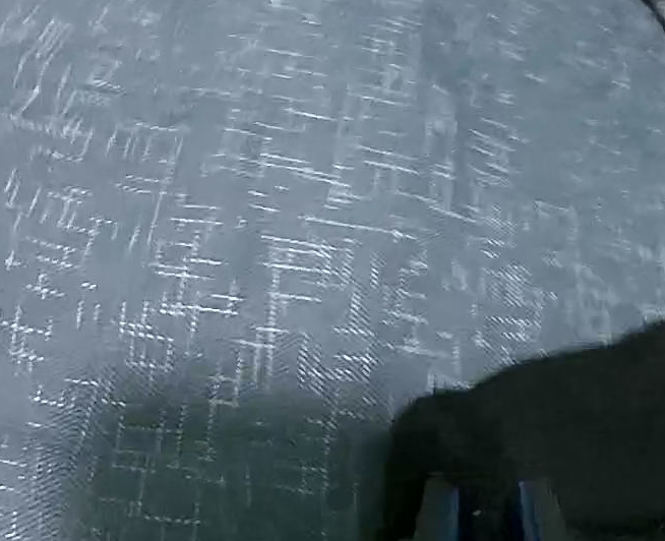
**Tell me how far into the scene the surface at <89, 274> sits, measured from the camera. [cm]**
16.8 cm

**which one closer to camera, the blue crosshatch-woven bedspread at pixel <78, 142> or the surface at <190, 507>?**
the surface at <190, 507>

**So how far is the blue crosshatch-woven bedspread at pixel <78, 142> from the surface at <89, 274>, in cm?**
4.4 cm

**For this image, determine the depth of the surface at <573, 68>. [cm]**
26.5 cm

